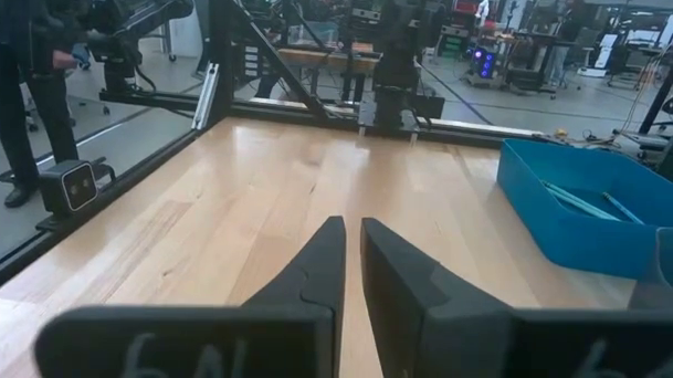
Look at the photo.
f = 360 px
Measured along the approach axis, the fingertips are short of the blue tray at 588,243 by 23 cm.
Centering the tool tip on the blue tray at 588,243 calls for a sideways translation of 27 cm right.
